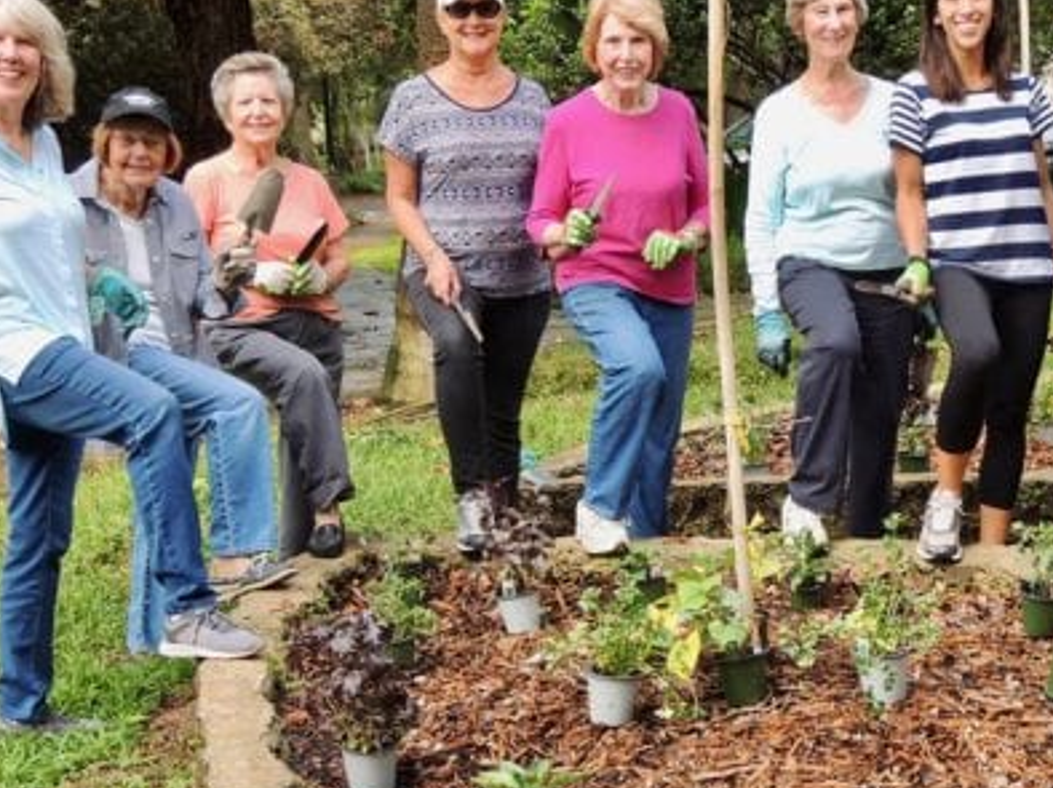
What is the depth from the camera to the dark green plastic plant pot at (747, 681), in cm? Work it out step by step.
Edge pixels: (744, 648), (744, 707)
Actual size across the view ~ 13.6 cm
Size in the image = 707 - 648 = 59 px
Focal length ~ 1660 px
Distance = focal length * actual size / size in the image = 1660 * 13.6 / 59 = 382.6 cm
